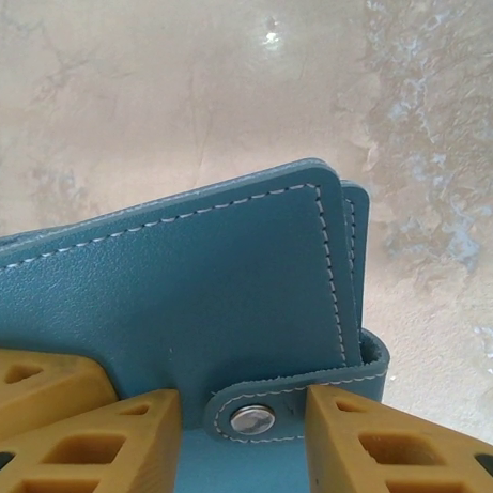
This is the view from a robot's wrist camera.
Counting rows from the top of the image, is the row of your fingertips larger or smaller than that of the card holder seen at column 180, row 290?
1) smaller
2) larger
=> 2)
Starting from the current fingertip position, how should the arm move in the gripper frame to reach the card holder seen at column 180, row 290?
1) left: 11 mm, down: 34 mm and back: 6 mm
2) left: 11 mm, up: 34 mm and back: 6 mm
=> 2)
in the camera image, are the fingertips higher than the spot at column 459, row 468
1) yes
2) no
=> 1)
